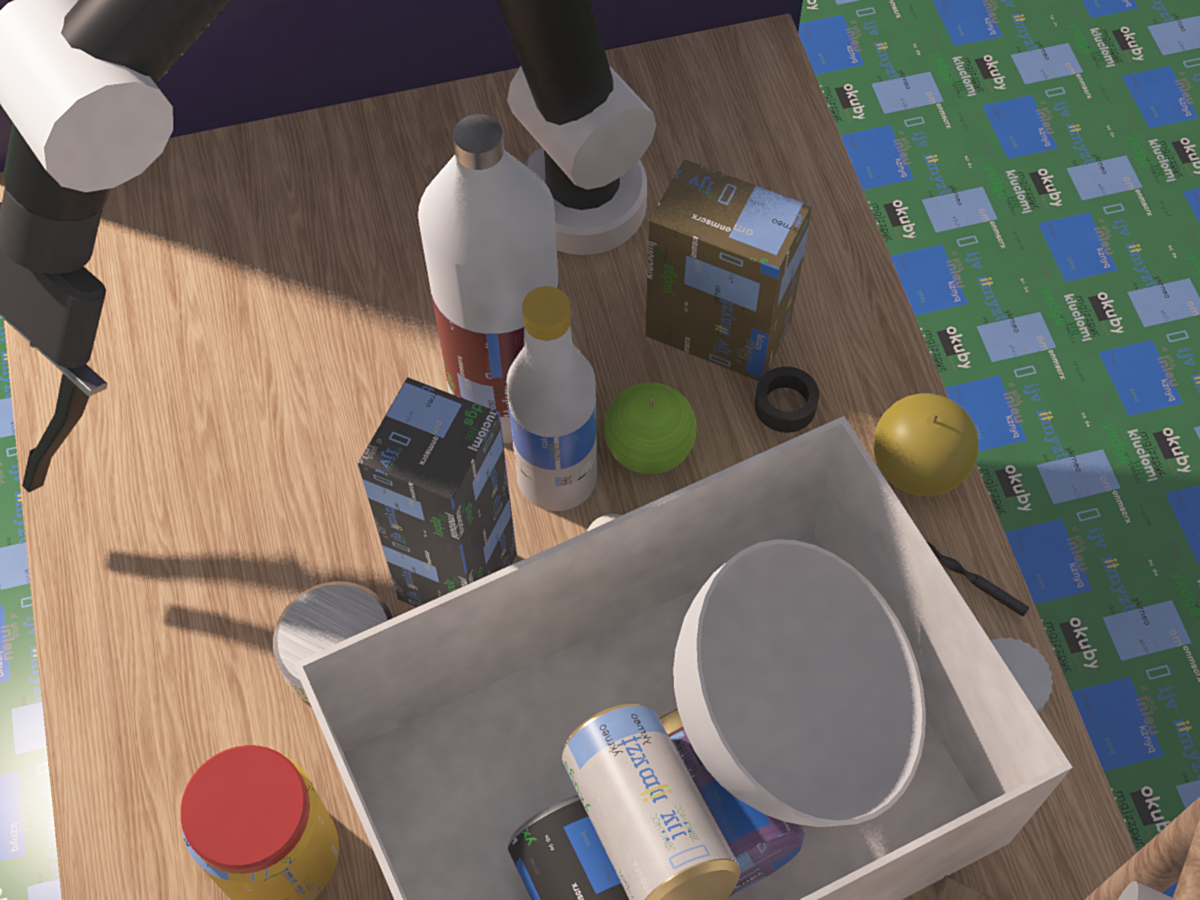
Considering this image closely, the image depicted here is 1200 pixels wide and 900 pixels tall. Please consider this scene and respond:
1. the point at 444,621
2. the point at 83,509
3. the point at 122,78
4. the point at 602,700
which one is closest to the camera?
the point at 122,78

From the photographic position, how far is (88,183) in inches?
36.70

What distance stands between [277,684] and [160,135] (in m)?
0.404

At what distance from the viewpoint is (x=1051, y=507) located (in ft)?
7.044

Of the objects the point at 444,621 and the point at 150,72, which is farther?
the point at 444,621

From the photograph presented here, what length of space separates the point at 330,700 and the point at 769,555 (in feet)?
0.962

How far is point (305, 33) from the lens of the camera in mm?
1311

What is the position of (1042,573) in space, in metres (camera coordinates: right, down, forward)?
(0.571, 0.159, 2.102)

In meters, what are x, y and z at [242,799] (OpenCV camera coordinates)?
(-0.217, 0.212, 0.988)

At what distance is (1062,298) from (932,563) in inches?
55.34

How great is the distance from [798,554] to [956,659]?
0.391 feet

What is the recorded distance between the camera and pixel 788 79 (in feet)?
4.598

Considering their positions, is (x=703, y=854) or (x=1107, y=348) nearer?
(x=703, y=854)

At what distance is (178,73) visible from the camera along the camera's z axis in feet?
4.309

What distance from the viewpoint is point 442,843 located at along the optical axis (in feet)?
3.572

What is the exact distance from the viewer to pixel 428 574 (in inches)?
43.40

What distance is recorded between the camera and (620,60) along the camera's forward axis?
141.3 cm
